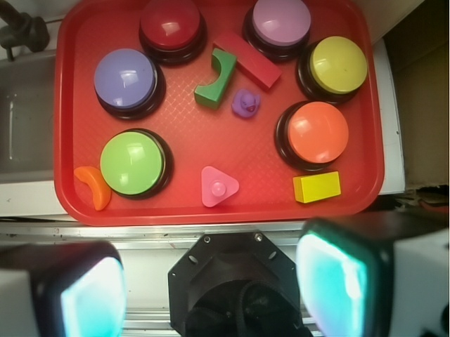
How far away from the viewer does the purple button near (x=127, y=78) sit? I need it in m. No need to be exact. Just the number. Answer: 0.27
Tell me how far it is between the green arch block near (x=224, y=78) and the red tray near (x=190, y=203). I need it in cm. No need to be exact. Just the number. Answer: 16
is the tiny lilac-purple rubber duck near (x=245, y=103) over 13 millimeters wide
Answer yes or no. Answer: Yes
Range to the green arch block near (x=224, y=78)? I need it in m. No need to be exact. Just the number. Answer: 0.27
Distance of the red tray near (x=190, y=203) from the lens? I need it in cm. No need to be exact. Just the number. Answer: 30
